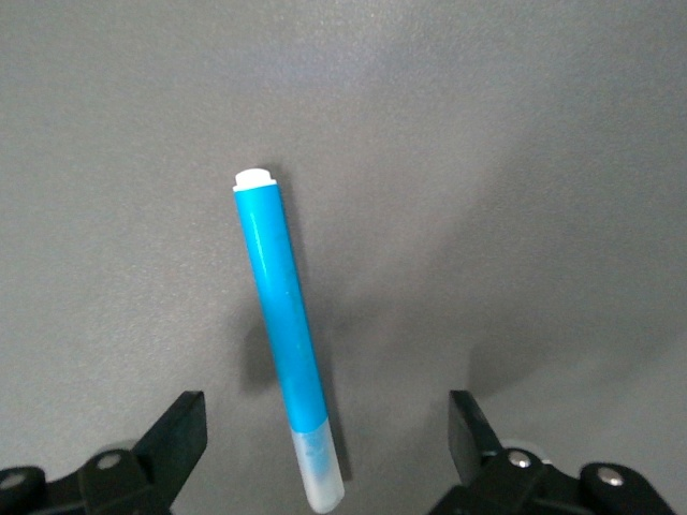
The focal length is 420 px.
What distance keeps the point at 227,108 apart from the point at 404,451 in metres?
0.15

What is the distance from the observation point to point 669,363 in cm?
16.0

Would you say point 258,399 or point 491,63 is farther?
point 258,399

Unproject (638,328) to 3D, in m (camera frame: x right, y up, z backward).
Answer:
(0.112, -0.027, -0.158)

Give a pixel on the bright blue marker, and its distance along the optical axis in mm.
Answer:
(284,333), 149 mm

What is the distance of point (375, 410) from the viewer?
16.8cm

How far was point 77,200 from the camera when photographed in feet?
0.52

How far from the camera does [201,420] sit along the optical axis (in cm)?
14.8

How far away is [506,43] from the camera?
5.59 inches

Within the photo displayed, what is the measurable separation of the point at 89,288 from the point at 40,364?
0.04m

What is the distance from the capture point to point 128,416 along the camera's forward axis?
17.2 cm

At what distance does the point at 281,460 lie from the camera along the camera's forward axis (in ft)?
0.57

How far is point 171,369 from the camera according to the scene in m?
0.17

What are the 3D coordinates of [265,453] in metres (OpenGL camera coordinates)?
(-0.034, -0.081, -0.173)

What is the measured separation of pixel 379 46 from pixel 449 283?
0.291 ft

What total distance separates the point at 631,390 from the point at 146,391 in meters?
0.20
